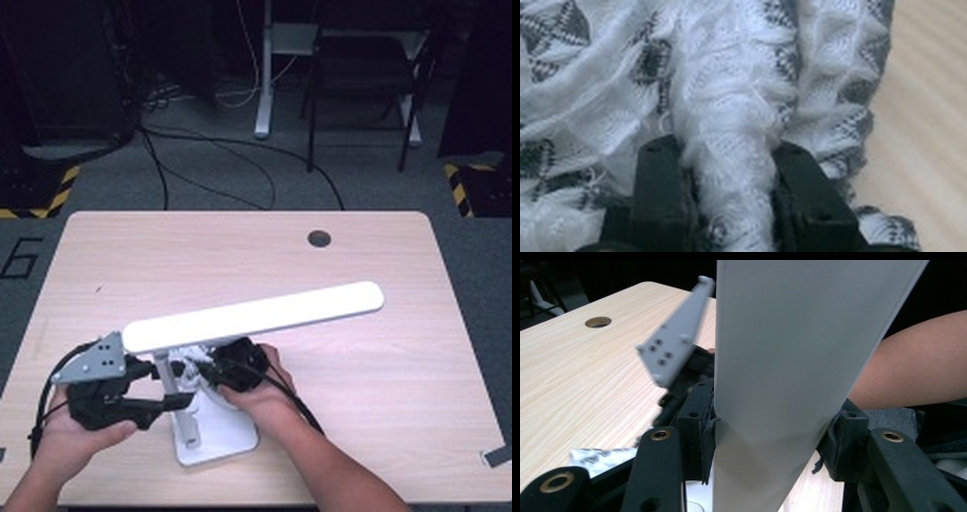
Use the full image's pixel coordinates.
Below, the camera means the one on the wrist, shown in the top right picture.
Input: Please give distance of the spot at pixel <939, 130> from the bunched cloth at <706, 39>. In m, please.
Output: 0.088m
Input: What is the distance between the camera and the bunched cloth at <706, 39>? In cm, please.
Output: 9.0cm
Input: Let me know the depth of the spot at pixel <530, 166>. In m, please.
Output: 0.097m
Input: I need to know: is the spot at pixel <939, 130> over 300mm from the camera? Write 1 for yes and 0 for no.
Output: 0
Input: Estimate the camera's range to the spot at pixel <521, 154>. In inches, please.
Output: 3.8in
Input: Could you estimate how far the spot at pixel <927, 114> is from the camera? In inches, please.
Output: 6.1in
